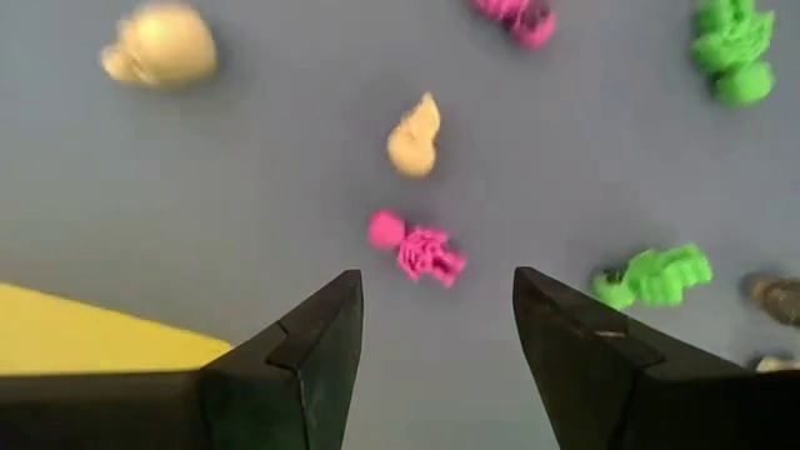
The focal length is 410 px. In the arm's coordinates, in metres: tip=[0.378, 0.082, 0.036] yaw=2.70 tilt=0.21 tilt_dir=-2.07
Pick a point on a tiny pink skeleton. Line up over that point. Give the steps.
Tiny pink skeleton: pixel (426, 256)
Spot straight below the gripper: (427, 266)
Gap right in the image ≈ 0.000 m
Gap up in the image ≈ 0.003 m
Image right, in the arm's axes = (cos(yaw), sin(yaw)) = (cos(2.70), sin(2.70)) = (-0.904, 0.427)
Image up, in the arm's axes = (-sin(yaw), cos(yaw)) = (-0.427, -0.904)
Move = gap right × image right + gap up × image up = 0.000 × (-0.904, 0.427) + 0.003 × (-0.427, -0.904) = (-0.001, -0.003) m
New position = tip + move = (0.378, 0.082) + (-0.001, -0.003) = (0.377, 0.079) m
Length of the move = √((-0.001)² + (-0.003)²) = 0.003 m
Lined up already (within 0.02 m)? 0.003 < 0.02, so yes
